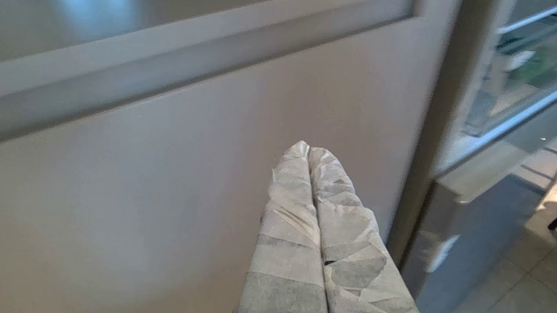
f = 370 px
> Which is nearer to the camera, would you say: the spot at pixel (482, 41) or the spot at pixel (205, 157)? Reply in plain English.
The spot at pixel (482, 41) and the spot at pixel (205, 157) differ in depth, and the closer of them is the spot at pixel (205, 157).
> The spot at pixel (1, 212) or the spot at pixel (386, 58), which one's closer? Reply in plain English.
Of the two, the spot at pixel (386, 58) and the spot at pixel (1, 212), the one nearest the camera is the spot at pixel (1, 212).
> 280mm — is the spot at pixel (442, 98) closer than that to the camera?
no
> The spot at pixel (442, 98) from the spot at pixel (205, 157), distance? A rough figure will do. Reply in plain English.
The estimated distance from the spot at pixel (205, 157) to the spot at pixel (442, 98) is 376mm.
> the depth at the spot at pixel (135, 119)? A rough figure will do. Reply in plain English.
The depth of the spot at pixel (135, 119) is 275mm.
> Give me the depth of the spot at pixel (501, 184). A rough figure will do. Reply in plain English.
From the lens, the spot at pixel (501, 184) is about 651mm away.
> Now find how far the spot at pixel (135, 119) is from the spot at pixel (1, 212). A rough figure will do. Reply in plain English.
Going straight from the spot at pixel (1, 212) to the spot at pixel (135, 119) covers 110mm.
